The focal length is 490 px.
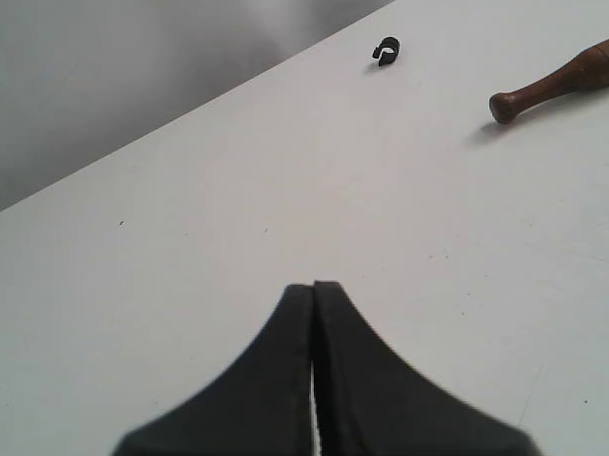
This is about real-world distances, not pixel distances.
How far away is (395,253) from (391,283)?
2.4 centimetres

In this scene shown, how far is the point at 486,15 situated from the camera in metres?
0.499

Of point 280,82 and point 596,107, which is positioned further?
point 280,82

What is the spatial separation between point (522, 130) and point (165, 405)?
0.313 m

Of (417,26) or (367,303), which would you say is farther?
(417,26)

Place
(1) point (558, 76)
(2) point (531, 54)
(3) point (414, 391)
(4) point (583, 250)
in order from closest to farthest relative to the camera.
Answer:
1. (3) point (414, 391)
2. (4) point (583, 250)
3. (1) point (558, 76)
4. (2) point (531, 54)

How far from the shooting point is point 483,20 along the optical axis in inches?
19.52

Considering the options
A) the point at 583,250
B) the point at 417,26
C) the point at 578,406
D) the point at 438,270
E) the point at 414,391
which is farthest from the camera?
the point at 417,26

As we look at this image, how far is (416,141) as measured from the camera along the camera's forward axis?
0.405 metres

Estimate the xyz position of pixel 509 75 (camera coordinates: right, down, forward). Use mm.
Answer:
(174, -129, 412)

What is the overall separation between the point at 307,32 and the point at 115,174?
0.342m

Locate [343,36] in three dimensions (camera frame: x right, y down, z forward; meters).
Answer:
(0.050, -0.246, 0.623)

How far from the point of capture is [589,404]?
0.224 metres

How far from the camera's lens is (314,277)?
34.7cm

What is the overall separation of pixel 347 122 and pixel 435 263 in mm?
209

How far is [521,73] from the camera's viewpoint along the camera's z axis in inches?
16.03

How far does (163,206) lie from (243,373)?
0.454 metres

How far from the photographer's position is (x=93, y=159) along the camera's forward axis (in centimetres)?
71.1

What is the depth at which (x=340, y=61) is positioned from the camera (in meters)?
0.575

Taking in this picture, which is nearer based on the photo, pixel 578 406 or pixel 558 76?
pixel 578 406

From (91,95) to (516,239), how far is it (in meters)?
0.582

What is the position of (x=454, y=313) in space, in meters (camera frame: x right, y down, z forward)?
(0.086, 0.049, 0.284)

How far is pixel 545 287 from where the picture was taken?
26.9 centimetres
